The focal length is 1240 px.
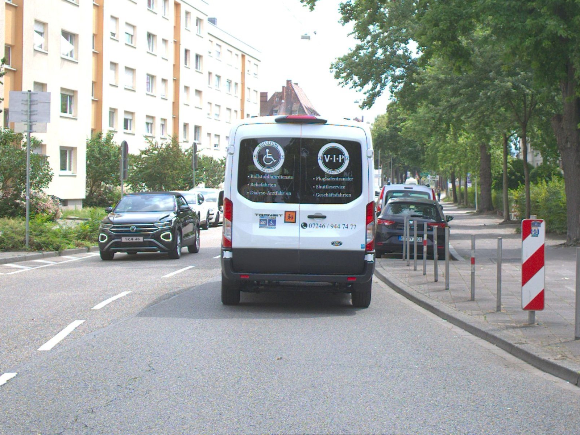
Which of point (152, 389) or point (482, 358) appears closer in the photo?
point (152, 389)

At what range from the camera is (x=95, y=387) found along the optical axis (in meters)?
9.58

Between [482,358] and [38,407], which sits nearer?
[38,407]

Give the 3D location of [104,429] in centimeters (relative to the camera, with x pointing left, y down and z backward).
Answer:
(118, 134, -792)

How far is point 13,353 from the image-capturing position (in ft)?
38.0

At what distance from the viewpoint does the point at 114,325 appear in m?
14.0

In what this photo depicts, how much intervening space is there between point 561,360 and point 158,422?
14.5 ft

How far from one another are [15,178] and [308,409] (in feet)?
132

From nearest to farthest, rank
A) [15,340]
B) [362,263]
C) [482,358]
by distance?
1. [482,358]
2. [15,340]
3. [362,263]

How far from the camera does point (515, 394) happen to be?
9.71 m

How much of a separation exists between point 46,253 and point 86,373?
19495mm

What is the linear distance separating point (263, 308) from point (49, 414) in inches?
310

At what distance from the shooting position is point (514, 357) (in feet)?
39.0

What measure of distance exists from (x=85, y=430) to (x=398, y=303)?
32.5 feet

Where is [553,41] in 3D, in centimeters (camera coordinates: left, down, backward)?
(-651, -432, -3059)

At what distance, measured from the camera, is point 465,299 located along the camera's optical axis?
16933mm

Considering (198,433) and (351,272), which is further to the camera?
(351,272)

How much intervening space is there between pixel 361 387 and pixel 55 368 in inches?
104

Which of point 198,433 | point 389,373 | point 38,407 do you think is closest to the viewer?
point 198,433

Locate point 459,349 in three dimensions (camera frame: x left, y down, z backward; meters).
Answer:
(-1.70, 1.31, -12.44)

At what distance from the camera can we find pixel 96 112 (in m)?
62.6

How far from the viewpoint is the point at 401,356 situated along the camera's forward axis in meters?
11.8

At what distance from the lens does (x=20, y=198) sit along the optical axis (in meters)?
48.2
